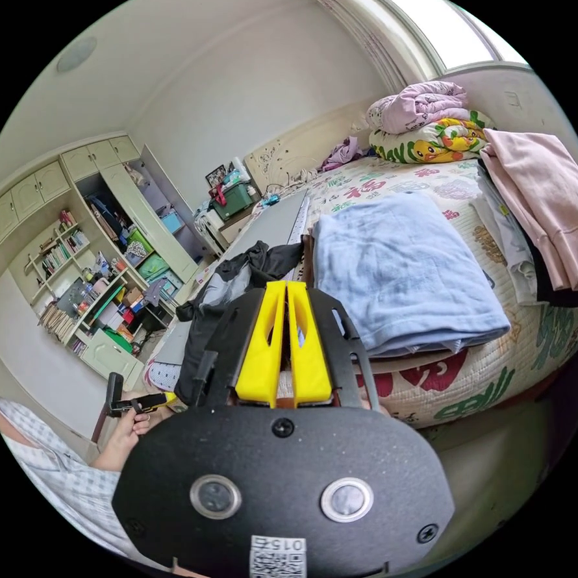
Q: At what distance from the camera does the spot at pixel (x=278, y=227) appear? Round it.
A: 106 cm
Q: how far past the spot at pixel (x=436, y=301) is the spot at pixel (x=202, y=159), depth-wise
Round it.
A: 211 cm
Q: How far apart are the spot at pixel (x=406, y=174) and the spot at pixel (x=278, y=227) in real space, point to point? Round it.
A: 83 cm
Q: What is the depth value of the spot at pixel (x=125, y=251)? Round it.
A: 204 cm
